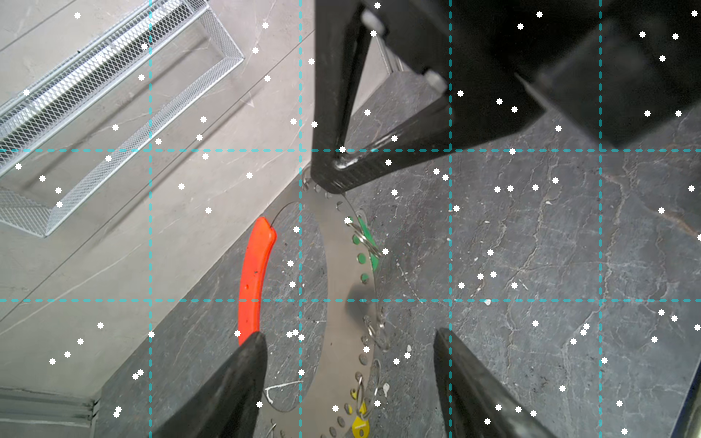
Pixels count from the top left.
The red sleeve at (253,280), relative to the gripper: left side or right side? left
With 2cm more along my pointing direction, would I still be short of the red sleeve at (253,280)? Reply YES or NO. YES
